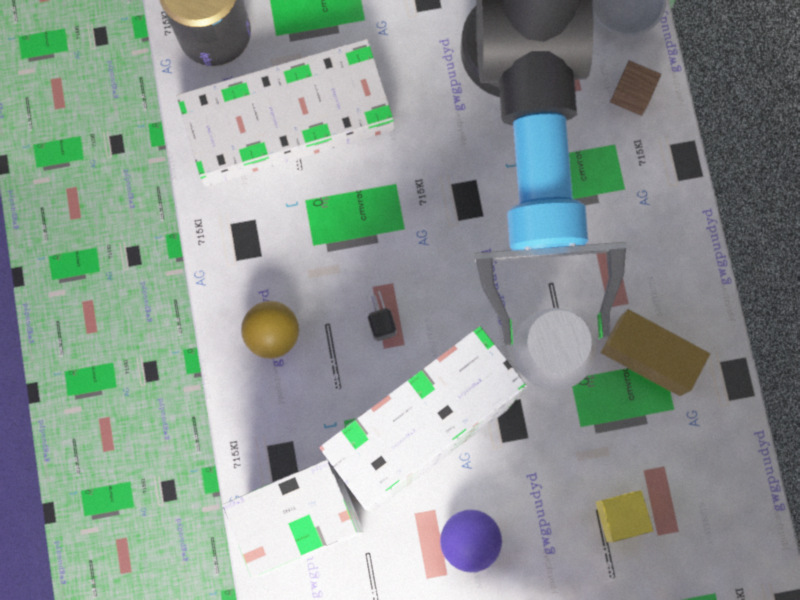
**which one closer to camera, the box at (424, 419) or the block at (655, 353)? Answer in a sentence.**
The closer one is the box.

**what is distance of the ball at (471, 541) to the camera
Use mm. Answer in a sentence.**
The camera is 1126 mm from the ball at (471, 541).

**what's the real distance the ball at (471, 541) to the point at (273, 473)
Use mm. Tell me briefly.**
Looks like 202 mm.

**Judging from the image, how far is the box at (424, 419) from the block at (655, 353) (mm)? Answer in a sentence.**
It's about 279 mm.

